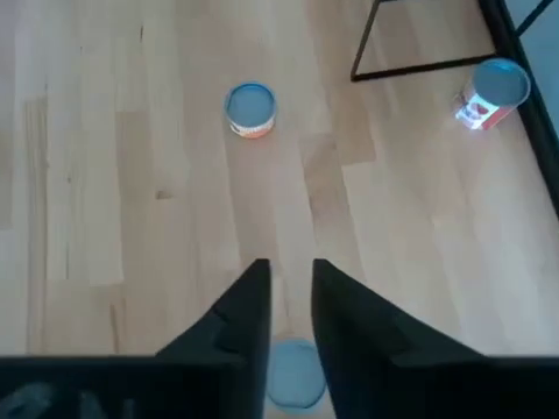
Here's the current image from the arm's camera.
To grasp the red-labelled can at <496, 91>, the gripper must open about 5.9 centimetres.
